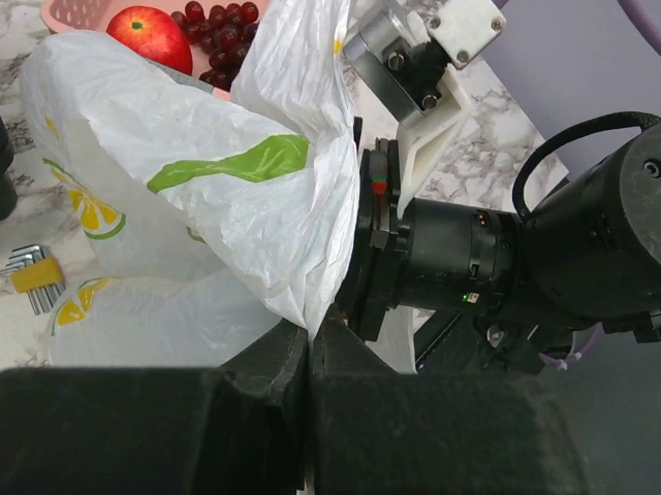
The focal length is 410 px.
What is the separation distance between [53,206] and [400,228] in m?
0.347

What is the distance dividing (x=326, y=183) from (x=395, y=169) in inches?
2.45

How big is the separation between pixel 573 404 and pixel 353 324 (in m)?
0.481

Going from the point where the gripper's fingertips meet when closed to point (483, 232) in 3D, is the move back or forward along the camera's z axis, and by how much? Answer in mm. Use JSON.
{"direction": "forward", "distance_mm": 39}

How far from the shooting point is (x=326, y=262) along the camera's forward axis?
11.2cm

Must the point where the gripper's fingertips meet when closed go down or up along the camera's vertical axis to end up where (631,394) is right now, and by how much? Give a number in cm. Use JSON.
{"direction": "down", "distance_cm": 18.8}

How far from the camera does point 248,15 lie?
44.2 cm

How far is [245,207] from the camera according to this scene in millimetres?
123

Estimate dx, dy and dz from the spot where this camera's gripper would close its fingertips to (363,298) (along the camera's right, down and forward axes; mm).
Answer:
(20, 3, 41)

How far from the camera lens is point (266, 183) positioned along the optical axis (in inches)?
5.01

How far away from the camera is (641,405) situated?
0.580 metres

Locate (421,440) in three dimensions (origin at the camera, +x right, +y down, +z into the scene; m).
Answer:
(0.007, 0.014, 0.030)

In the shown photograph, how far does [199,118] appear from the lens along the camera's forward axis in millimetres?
143

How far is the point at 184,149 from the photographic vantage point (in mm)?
138

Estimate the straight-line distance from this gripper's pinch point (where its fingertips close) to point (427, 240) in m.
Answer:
0.066

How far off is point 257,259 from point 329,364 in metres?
0.043

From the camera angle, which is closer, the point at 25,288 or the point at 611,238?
the point at 611,238

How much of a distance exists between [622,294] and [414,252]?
3.14 inches

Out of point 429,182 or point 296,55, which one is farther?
point 429,182

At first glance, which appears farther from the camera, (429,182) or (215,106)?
(429,182)

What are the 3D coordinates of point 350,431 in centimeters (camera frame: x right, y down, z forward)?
(0.1, 1.4, 3.1)

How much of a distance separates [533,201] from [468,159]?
0.132 meters

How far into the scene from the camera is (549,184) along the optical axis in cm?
66.1

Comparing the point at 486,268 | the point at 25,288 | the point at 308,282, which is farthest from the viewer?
the point at 25,288

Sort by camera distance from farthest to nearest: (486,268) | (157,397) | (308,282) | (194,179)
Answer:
(486,268)
(194,179)
(308,282)
(157,397)

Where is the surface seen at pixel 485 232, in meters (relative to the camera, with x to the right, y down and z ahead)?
(0.071, -0.009, 0.188)

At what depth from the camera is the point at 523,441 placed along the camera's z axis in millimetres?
30
